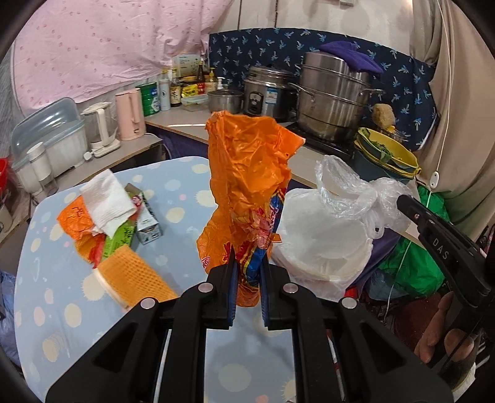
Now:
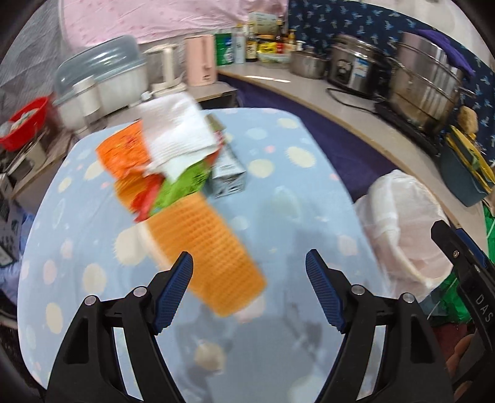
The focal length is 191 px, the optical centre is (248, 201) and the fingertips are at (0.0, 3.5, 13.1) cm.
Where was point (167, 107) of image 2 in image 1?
[98, 185]
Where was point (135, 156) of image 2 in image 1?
[84, 222]
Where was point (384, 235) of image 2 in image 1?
[277, 249]
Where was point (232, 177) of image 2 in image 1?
[150, 228]
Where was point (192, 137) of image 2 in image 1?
[117, 205]
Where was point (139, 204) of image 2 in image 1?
[93, 256]
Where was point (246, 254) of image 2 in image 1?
[167, 282]
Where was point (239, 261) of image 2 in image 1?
[162, 288]
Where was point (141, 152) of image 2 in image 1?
[87, 219]
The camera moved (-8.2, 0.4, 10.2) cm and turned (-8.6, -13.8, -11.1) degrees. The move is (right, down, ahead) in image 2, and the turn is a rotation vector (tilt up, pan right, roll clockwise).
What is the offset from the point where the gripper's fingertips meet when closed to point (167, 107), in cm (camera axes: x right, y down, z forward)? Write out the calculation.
In image 1: (98, 185)
Lens distortion: too large to triangulate
Depth by eye ≈ 20.4 cm
Right of the camera ≈ -10.2 cm
Down from the camera ≈ -11.8 cm
Offset = (right, down, depth) − fingertips = (-10.2, -11.8, 20.4) − (0.0, 3.5, 13.1) = (-10.2, -15.3, 7.3) cm
Between the fingers? no
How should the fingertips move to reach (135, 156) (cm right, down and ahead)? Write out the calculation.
In image 1: (84, 222)
Lens distortion: too large to triangulate
Depth by eye ≈ 22.4 cm
Right of the camera ≈ -15.4 cm
Down from the camera ≈ -6.2 cm
Offset = (right, down, depth) − fingertips = (-15.4, -6.2, 22.4) − (0.0, 3.5, 13.1) = (-15.4, -9.7, 9.3) cm
Between the fingers? no
